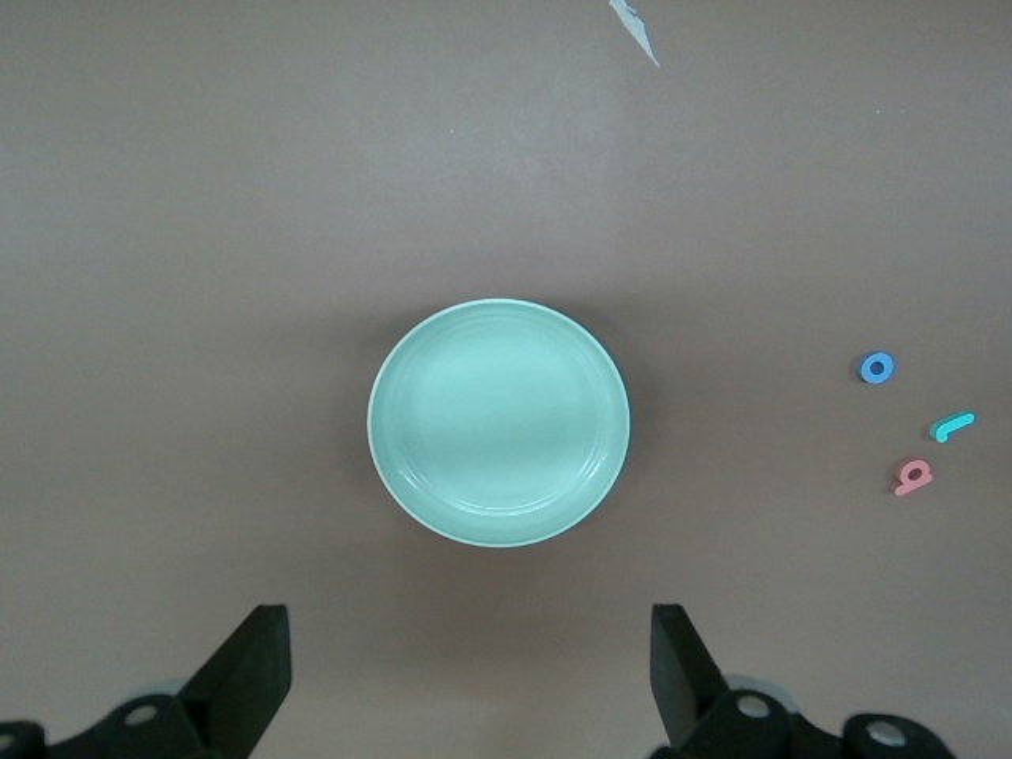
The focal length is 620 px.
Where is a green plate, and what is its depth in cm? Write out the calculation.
Pixel: (500, 404)
Endpoints: (369, 422), (628, 422)
Apparent size = 628 − 369 = 259 px
Physical size ≈ 19.6 cm
Distance = focal length × physical size / apparent size = 620 × 19.6 / 259 = 46.9 cm
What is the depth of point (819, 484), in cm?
50.5
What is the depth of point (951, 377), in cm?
48.3
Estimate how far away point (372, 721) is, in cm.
55.9
